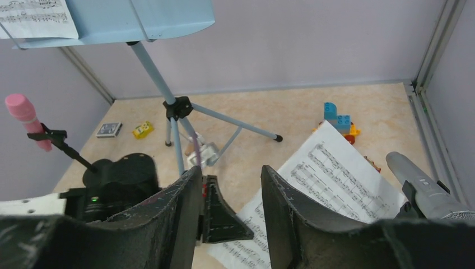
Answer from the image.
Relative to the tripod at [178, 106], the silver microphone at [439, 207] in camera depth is closer.
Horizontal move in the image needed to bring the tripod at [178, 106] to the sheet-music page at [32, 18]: left.
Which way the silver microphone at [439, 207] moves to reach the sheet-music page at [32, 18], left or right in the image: left.
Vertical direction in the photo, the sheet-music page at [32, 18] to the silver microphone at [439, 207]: down.
